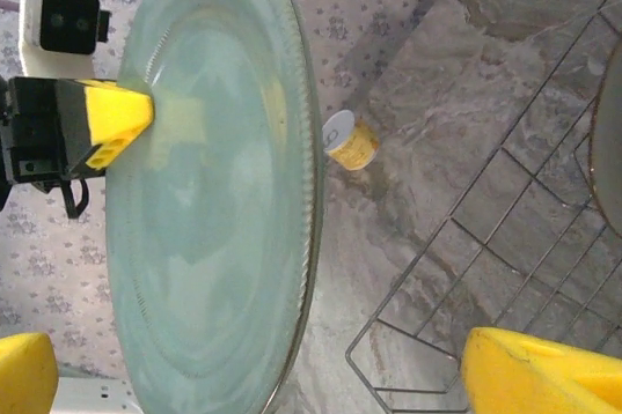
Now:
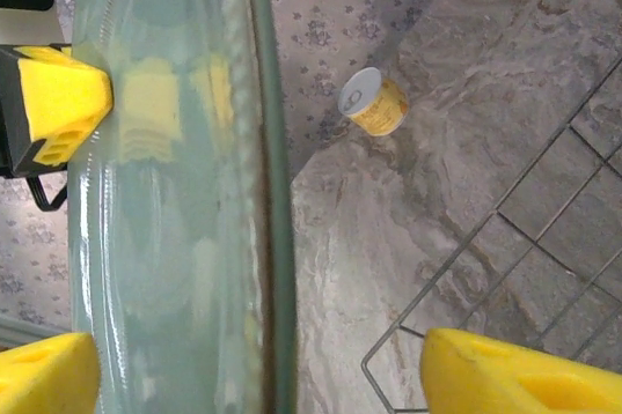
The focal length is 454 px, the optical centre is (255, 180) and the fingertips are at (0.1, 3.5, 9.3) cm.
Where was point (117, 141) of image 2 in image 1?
[153, 148]
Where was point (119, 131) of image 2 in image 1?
[155, 140]
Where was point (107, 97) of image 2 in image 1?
[150, 113]
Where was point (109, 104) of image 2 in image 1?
[151, 118]
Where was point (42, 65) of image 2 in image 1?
[103, 90]
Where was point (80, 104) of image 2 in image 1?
[131, 117]
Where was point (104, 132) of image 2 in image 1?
[143, 141]
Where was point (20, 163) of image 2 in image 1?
[77, 164]
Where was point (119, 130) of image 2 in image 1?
[155, 139]
